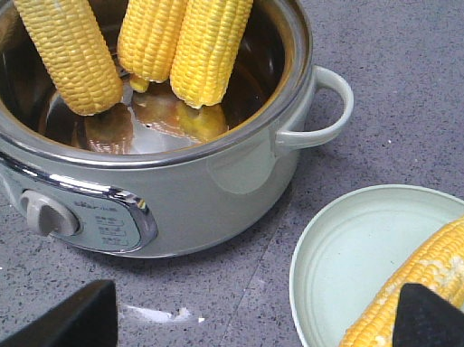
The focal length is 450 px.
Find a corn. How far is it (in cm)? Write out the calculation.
Location: (62, 27)
Opposite edges: (43, 63), (101, 34)
Apparent span = √((101 − 43)² + (63 − 34)²) = 65 px
Physical span ≈ 4.7 cm
Distance = focal length × physical span ÷ apparent span = 450 × 4.7 ÷ 65 = 32.5 cm
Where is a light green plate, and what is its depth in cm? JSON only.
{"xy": [357, 239], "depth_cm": 37.7}
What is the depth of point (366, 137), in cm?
45.5
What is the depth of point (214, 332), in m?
0.338
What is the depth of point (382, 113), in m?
0.476
